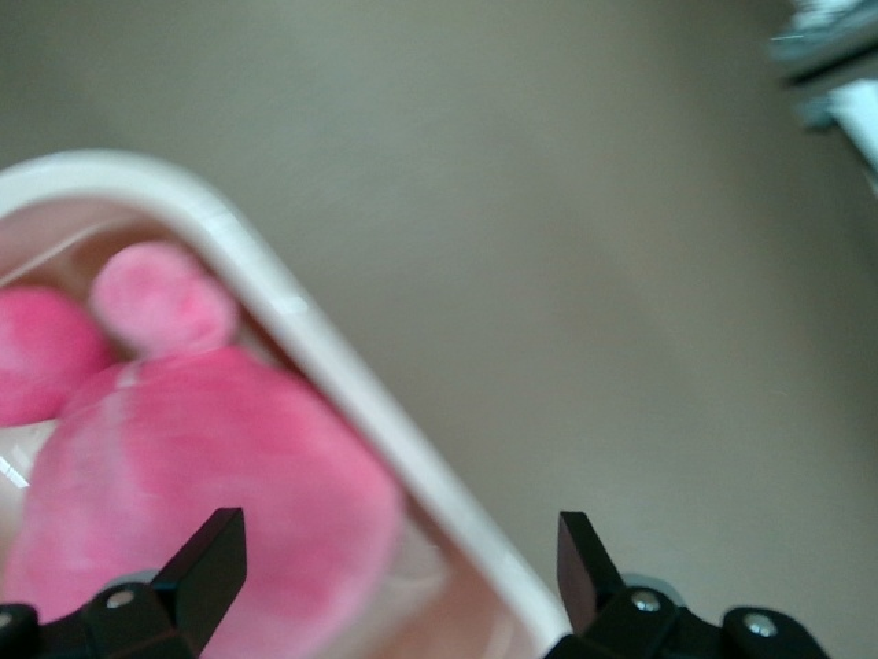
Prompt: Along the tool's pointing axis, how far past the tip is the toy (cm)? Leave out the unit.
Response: 5.8

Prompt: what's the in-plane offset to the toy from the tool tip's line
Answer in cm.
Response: 8.6 to the left; 0.2 up

